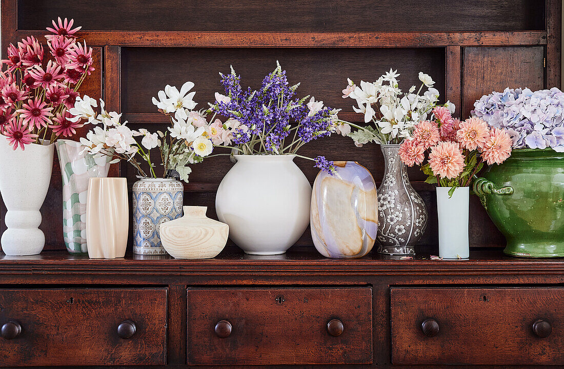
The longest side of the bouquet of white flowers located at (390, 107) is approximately one foot.
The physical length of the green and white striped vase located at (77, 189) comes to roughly one foot.
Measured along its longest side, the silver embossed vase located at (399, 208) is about one foot.
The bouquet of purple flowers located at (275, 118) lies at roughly five feet from the camera.
